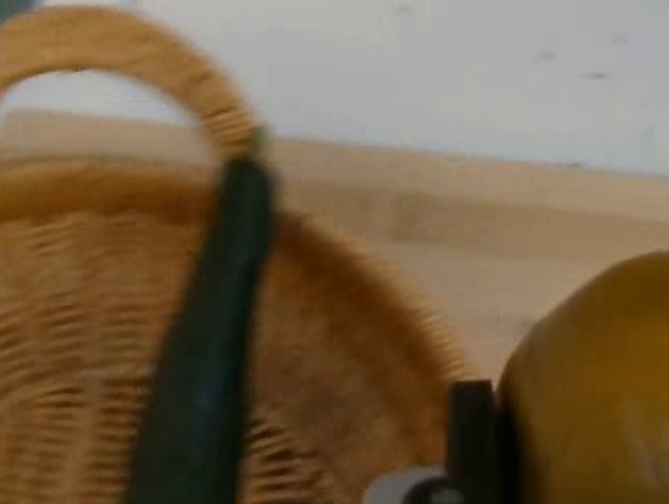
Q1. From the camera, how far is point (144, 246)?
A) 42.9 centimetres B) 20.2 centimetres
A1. A)

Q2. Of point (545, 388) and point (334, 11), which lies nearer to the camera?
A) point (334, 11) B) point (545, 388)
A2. B)

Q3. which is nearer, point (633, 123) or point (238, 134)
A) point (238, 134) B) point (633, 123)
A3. A)

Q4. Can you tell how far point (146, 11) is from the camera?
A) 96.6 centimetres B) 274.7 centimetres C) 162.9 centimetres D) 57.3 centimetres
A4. D)

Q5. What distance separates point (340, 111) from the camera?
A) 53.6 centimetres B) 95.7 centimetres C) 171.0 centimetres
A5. A)

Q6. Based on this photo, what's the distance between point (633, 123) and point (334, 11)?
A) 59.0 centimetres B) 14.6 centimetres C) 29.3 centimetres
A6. B)

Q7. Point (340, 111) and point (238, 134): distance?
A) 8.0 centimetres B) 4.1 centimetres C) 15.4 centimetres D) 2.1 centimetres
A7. C)

